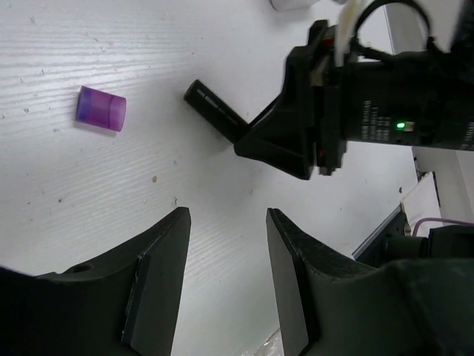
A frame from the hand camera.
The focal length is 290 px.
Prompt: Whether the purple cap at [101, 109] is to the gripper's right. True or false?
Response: false

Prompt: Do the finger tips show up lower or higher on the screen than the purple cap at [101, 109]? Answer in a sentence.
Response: In the image, the finger tips appear lower than the purple cap at [101, 109].

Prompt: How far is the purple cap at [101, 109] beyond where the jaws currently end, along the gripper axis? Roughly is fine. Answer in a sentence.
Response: Moving straight along its axis, the tool tip reaches the level of the purple cap at [101, 109] after 9 cm.

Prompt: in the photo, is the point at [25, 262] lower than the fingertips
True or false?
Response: True.

